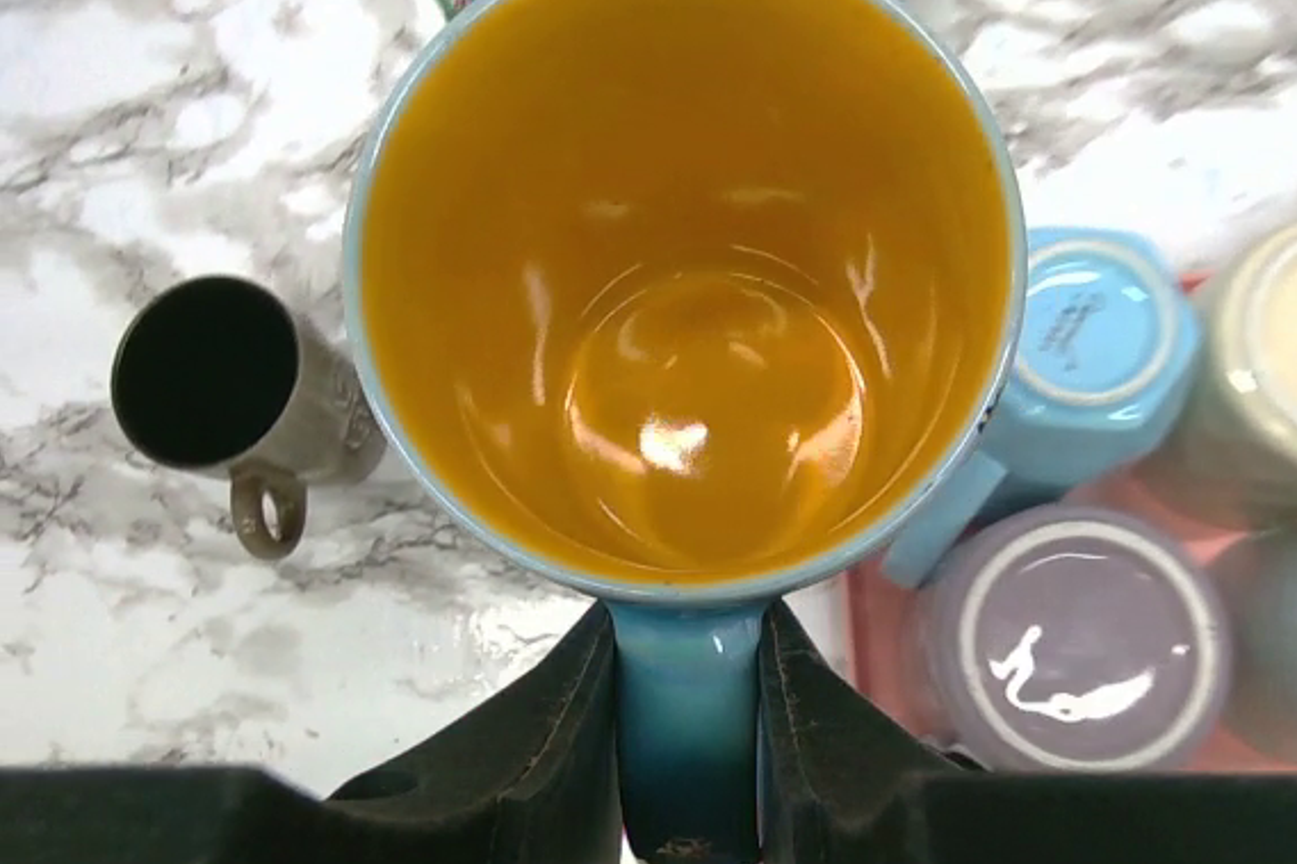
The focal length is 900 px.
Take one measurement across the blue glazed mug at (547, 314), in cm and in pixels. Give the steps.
Physical span ≈ 7.8 cm
Edges: (350, 211), (914, 505)
Span in pixels = √((914 − 350)² + (505 − 211)²) = 636 px
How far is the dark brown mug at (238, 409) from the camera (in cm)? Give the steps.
Physical span ≈ 6.2 cm
Edges: (183, 468), (314, 329)
Span in pixels = √((314 − 183)² + (468 − 329)²) = 191 px
Depth = focal length × physical span / span in pixels = 900 × 6.2 / 191 = 29.2 cm
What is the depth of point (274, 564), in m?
0.368
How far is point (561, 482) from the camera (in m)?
0.152
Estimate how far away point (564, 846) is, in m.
0.088
